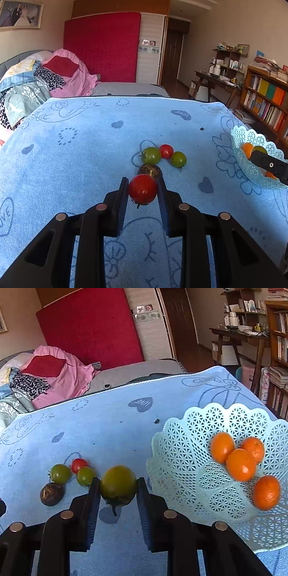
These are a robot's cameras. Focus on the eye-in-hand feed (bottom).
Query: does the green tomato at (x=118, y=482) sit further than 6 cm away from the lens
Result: yes
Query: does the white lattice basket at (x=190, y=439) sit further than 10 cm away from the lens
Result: yes
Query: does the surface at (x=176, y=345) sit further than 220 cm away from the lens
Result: yes
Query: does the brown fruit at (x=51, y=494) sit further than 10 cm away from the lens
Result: yes
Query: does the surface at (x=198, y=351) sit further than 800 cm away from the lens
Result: no
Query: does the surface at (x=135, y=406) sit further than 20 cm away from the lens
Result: yes
